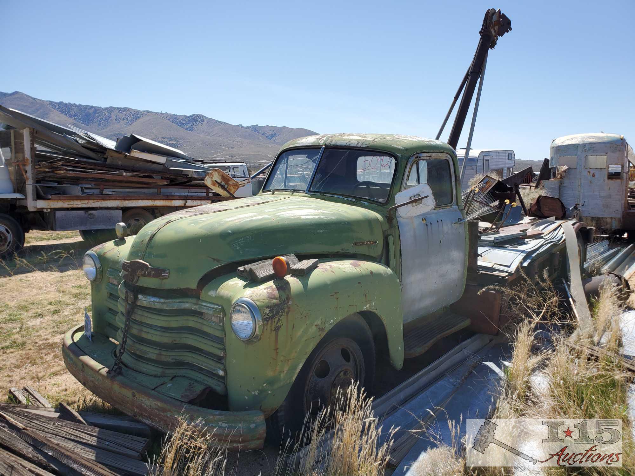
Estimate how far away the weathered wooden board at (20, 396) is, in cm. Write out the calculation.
Edge pixels: (11, 387), (28, 404)
Physical size ≈ 19.0 cm
Apparent size = √((28 - 11)² + (404 - 387)²) = 24 px
Focal length ≈ 440 px
Distance = focal length × physical size / apparent size = 440 × 19.0 / 24 = 348.3 cm
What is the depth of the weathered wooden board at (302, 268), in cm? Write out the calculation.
Edge pixels: (290, 274), (318, 260)
Physical size ≈ 19.3 cm
Apparent size = √((318 - 290)² + (274 - 260)²) = 31 px
Distance = focal length × physical size / apparent size = 440 × 19.3 / 31 = 273.9 cm
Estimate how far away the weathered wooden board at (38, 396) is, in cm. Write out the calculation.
Edge pixels: (25, 385), (49, 407)
Physical size ≈ 25.7 cm
Apparent size = √((49 - 25)² + (407 - 385)²) = 33 px
Distance = focal length × physical size / apparent size = 440 × 25.7 / 33 = 342.7 cm
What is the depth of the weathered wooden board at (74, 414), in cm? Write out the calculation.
Edge pixels: (58, 405), (87, 424)
Physical size ≈ 24.0 cm
Apparent size = √((87 - 58)² + (424 - 405)²) = 35 px
Distance = focal length × physical size / apparent size = 440 × 24.0 / 35 = 301.7 cm
